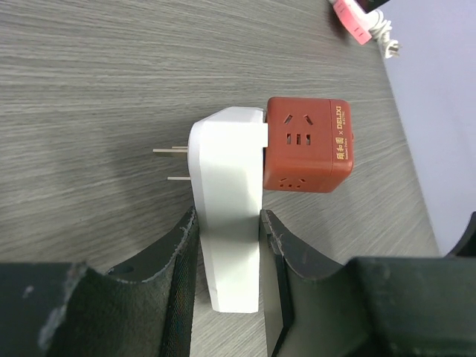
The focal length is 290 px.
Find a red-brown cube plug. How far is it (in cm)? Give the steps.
Location: (309, 150)
Edge pixels: (307, 191), (312, 98)
Apparent size = sqrt((312 - 307)^2 + (191 - 98)^2) = 93 px
Real size ≈ 6.2 cm
Depth = focal length * real size / apparent size = 290 * 6.2 / 93 = 19.3 cm
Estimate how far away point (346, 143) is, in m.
0.178
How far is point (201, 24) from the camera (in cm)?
25.3
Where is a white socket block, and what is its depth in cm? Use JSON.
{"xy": [227, 141], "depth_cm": 12.3}
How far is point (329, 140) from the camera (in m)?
0.181
